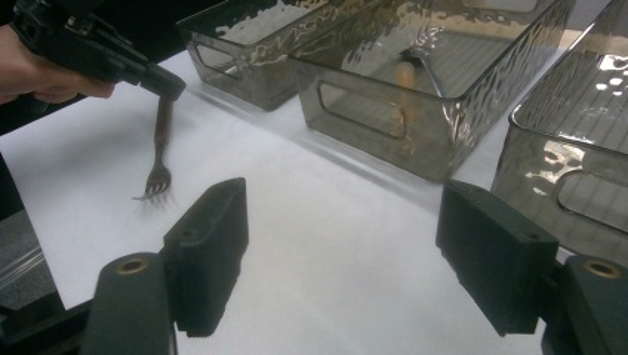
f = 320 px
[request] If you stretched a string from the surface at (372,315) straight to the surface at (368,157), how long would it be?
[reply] Around 13.6 cm.
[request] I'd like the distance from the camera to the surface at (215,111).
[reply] Around 37.8 cm.
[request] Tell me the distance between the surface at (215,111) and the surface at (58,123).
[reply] Around 22.5 cm.
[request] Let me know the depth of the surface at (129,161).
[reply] Around 33.7 cm.
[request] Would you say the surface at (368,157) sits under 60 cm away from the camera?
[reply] Yes.
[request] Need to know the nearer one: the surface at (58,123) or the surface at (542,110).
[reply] The surface at (542,110).
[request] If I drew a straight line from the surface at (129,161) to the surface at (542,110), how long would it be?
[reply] Around 37.3 cm.
